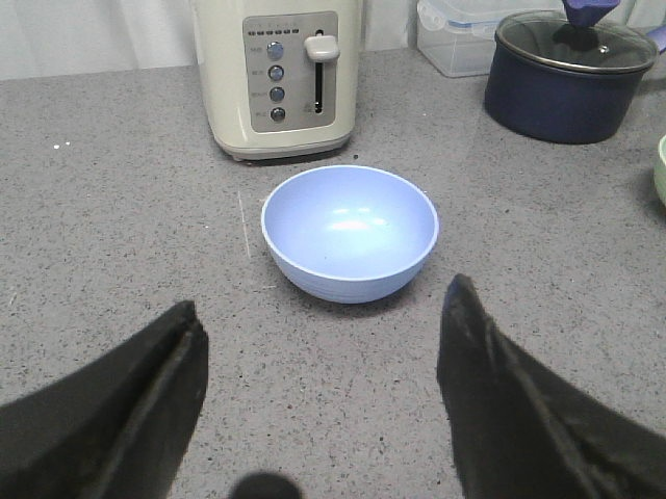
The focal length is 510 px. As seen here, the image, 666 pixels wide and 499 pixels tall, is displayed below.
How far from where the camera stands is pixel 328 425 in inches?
12.43

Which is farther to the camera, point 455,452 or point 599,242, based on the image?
point 599,242

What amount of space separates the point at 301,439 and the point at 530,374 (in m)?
0.254

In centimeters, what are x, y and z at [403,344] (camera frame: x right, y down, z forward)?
(4.9, 8.4, 36.3)

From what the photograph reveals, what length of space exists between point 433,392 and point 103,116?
1.594 ft

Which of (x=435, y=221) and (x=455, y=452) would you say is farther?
(x=435, y=221)

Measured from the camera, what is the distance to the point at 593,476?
66mm

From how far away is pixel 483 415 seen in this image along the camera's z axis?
3.66 inches

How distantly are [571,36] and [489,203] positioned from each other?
0.743ft

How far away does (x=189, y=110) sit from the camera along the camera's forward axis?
61.3cm

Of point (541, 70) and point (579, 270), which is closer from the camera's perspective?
point (579, 270)

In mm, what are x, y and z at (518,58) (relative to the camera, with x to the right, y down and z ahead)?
(195, -178, 544)

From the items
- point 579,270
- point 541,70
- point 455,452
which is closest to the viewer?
point 455,452

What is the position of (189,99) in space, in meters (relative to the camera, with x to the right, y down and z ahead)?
(-0.179, -0.158, 0.636)

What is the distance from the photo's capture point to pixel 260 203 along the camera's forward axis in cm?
48.2

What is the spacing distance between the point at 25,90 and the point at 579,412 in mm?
731

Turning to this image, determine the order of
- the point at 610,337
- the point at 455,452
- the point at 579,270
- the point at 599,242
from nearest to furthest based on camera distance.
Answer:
the point at 455,452
the point at 610,337
the point at 579,270
the point at 599,242

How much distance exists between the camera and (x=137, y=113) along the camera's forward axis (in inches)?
23.78

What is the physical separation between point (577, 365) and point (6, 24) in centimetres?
70.7

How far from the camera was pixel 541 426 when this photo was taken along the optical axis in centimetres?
7.5

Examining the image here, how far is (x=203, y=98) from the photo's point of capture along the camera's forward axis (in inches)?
24.92

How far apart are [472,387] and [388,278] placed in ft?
0.791

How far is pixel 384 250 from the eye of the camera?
422mm
